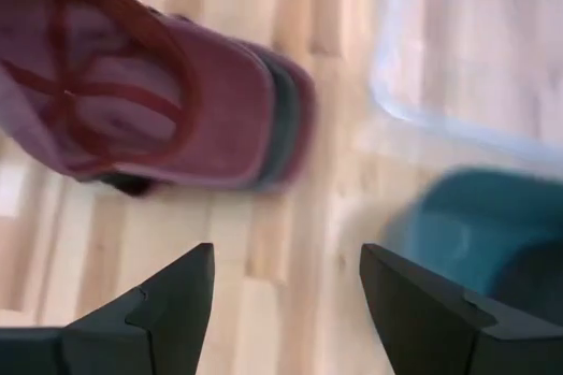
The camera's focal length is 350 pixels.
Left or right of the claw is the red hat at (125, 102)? Left
